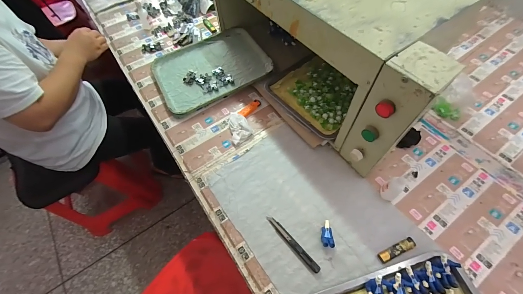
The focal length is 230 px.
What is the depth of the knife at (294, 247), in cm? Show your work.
Opposite edges: (267, 216), (319, 271)
True size across the line of sight ≈ 15.9 cm
Size in pixels = sqrt((319 - 267)^2 + (271 - 216)^2) = 76 px
Distance = focal length * true size / size in pixels = 230 * 15.9 / 76 = 48.1 cm
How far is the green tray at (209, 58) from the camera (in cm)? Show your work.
Opposite edges: (160, 91), (260, 47)
True size across the line of sight ≈ 34.8 cm
Size in pixels = sqrt((260 - 160)^2 + (91 - 47)^2) = 109 px
Distance = focal length * true size / size in pixels = 230 * 34.8 / 109 = 73.4 cm
